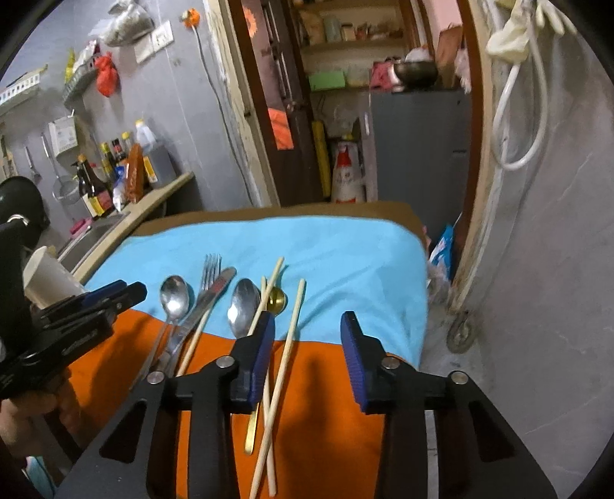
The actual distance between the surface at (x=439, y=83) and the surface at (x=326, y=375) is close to 48.0 inches.
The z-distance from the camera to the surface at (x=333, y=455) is 4.4 inches.
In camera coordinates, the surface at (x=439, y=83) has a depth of 28.9 inches.
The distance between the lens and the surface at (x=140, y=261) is 11.7 inches.
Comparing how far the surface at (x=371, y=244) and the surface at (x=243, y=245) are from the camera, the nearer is the surface at (x=371, y=244).
